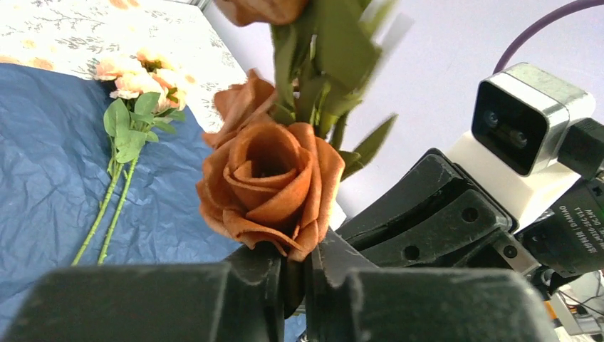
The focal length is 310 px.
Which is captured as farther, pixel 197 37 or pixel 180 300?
pixel 197 37

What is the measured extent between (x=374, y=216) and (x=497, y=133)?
0.246ft

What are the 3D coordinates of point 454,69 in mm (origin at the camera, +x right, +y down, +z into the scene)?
(320, -223, 646)

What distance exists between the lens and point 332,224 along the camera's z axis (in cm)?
77.8

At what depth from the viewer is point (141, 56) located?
20.76 inches

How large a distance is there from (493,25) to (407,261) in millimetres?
639

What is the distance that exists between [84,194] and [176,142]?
188 mm

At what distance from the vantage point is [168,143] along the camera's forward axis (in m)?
0.53

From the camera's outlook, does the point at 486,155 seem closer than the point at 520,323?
No

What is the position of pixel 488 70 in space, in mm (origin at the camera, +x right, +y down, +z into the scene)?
(378, -211, 618)

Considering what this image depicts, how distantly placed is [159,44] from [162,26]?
2.59 inches

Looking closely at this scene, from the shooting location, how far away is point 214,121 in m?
0.65

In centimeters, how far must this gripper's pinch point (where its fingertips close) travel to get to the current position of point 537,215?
12.4

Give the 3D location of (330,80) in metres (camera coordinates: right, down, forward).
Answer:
(0.009, -0.029, 0.096)

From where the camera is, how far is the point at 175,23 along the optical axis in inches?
28.27

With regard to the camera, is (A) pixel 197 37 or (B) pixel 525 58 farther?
(A) pixel 197 37

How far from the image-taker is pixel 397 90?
2.320 feet

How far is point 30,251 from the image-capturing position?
32.8 cm

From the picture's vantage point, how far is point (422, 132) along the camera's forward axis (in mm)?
714

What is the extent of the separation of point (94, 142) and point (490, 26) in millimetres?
727

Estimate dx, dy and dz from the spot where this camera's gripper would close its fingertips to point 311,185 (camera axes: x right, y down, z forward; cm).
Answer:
(0.5, -1.5, -6.0)

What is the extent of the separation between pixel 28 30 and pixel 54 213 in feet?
1.00

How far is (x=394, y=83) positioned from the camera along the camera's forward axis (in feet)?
2.31

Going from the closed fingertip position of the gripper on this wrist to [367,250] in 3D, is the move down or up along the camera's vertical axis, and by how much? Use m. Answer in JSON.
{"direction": "down", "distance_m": 0.020}

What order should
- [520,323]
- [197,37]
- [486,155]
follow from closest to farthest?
[520,323], [486,155], [197,37]

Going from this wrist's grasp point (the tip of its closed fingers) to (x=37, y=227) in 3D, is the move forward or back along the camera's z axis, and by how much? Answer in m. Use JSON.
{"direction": "forward", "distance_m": 0.186}

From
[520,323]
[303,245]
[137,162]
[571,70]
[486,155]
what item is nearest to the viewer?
[520,323]
